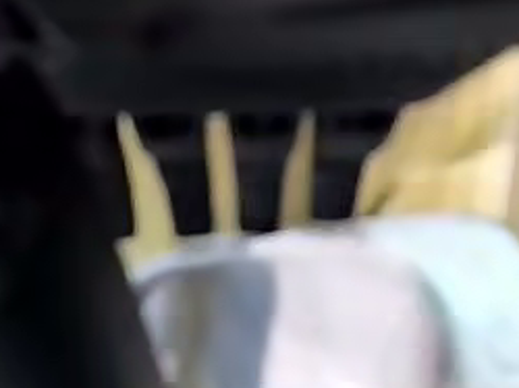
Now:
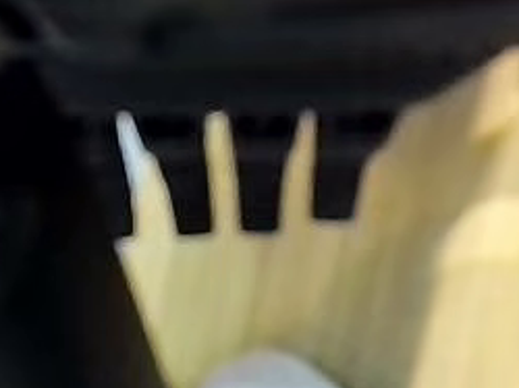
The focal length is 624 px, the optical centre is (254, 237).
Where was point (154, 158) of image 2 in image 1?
on the gripper
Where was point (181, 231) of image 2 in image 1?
on the gripper
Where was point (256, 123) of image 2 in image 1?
on the gripper
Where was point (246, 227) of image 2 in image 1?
on the gripper
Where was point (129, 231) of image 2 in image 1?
on the gripper
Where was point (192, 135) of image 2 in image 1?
on the gripper
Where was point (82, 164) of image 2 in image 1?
on the gripper
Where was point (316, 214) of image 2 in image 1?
on the gripper
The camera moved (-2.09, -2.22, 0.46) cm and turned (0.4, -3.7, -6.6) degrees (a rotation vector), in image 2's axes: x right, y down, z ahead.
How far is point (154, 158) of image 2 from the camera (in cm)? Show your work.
Match in image 1: it moves with the camera, so can't triangulate
Depth ≈ 11.8 cm
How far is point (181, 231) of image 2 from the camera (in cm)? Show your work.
Match in image 1: it moves with the camera, so can't triangulate
Depth ≈ 14.7 cm
